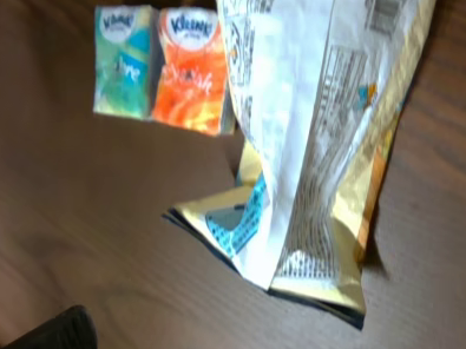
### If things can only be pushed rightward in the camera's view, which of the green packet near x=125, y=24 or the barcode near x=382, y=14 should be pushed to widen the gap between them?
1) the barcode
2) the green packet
1)

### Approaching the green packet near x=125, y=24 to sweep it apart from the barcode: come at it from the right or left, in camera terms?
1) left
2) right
2)

